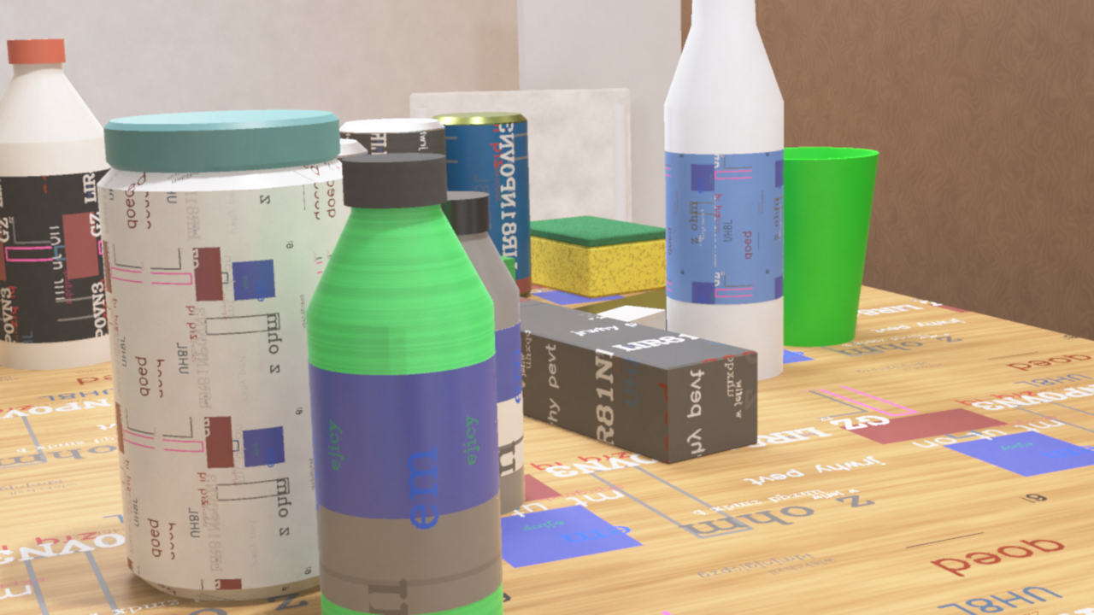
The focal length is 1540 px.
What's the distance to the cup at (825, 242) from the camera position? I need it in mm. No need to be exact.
approx. 836 millimeters

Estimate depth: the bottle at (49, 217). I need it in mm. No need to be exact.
approx. 830 millimeters

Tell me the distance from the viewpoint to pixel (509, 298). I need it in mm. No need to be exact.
approx. 565 millimeters

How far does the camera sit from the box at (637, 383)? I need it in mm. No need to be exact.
approx. 644 millimeters

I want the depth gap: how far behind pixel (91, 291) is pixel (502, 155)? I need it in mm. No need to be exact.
approx. 143 millimeters

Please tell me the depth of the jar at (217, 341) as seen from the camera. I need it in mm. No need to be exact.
approx. 473 millimeters

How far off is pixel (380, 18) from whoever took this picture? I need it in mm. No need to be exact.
approx. 4093 millimeters

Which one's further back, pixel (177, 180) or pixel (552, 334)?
pixel (552, 334)

